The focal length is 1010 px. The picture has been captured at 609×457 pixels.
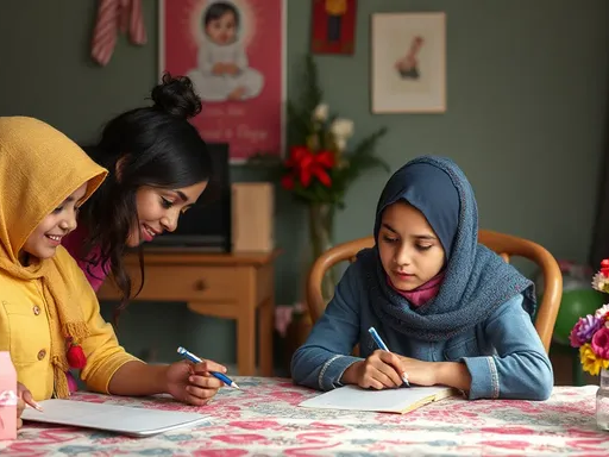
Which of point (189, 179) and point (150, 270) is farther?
point (150, 270)

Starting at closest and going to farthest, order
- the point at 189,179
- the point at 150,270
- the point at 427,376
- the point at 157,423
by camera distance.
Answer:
the point at 157,423
the point at 427,376
the point at 189,179
the point at 150,270

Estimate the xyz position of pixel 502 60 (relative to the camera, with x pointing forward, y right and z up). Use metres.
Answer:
(4.29, 0.84, 0.71)

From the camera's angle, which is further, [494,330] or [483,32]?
[483,32]

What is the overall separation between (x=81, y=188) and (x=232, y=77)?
8.96 feet

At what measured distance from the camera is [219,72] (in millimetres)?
4406

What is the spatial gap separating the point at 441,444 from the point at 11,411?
0.58 metres

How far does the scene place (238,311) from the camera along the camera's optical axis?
3.83m

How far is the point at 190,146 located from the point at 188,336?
2.33m

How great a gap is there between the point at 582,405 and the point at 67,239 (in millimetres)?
1293

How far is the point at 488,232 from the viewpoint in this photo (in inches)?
93.9

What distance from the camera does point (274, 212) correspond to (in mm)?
4413

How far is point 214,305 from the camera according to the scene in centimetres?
384

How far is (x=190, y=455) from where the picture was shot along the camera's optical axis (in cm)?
129

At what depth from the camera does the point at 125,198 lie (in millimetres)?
2243

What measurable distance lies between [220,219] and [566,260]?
1463 mm

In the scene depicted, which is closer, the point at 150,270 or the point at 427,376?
the point at 427,376

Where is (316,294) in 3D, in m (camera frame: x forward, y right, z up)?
(2.26, 0.03, -0.15)

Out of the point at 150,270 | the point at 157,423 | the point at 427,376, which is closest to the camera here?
the point at 157,423

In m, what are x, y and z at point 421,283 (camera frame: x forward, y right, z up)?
(1.90, 0.22, -0.10)

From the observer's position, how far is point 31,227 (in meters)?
1.63

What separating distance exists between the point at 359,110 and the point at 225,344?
1183mm

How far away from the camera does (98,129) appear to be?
444 centimetres
